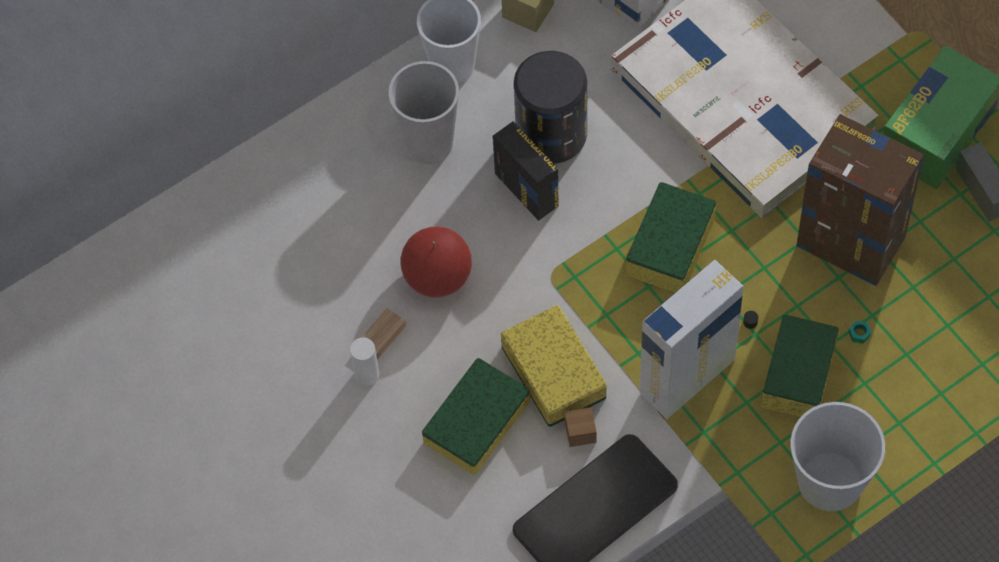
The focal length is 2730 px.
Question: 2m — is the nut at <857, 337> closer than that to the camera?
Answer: nope

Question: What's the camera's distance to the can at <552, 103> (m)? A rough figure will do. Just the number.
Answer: 2.7

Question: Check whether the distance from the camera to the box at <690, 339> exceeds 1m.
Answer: yep

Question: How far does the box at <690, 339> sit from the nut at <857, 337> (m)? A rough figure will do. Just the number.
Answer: 0.2

